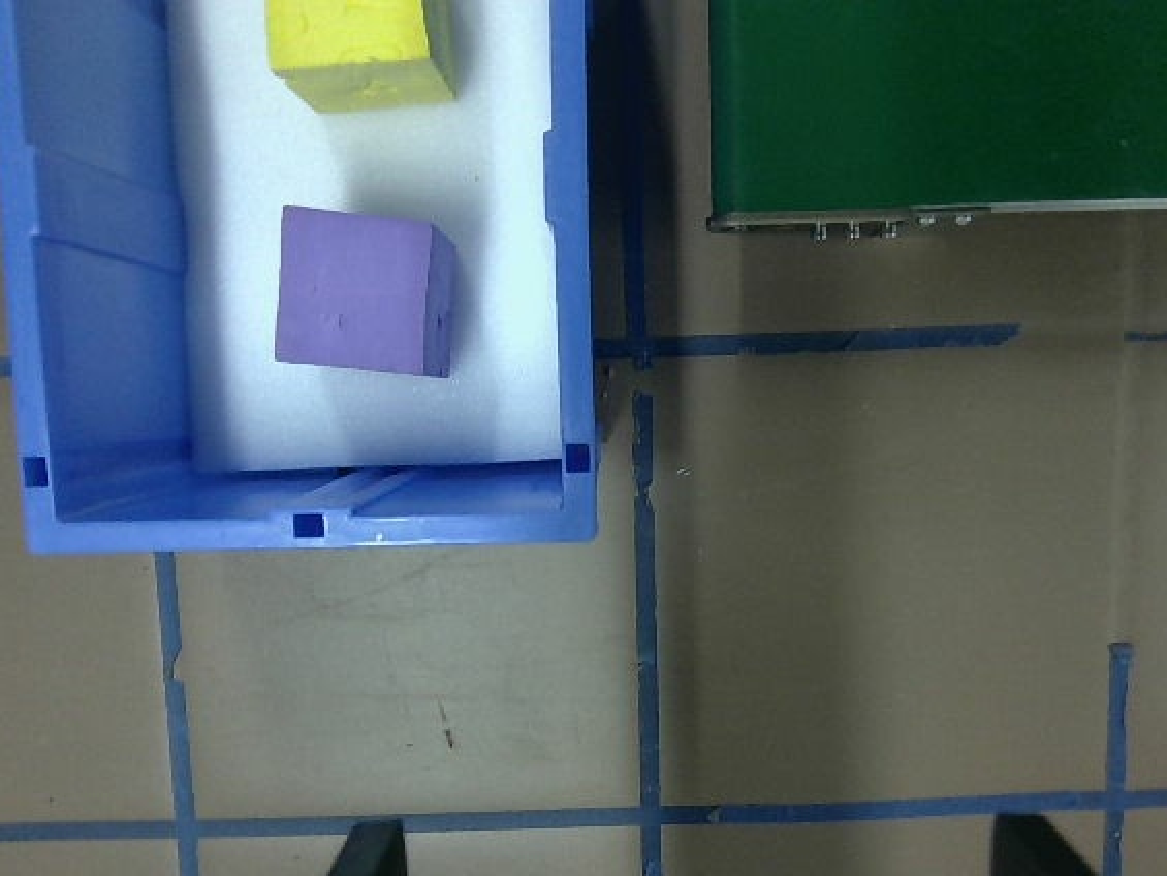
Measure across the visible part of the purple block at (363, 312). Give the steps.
True size ≈ 5.8 cm
Opposite edges: (359, 369), (371, 218)
Size in the image = √((371 − 359)² + (369 − 218)²) = 151 px
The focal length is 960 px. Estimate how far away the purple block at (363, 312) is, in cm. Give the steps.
Depth = focal length × true size ÷ size in the image = 960 × 5.8 ÷ 151 = 36.9 cm
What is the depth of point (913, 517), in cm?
46.4
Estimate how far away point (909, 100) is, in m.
0.385
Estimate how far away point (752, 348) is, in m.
0.458
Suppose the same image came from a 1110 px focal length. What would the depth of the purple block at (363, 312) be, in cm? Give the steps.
Depth = focal length × true size ÷ size in the image = 1110 × 5.8 ÷ 151 = 42.6 cm
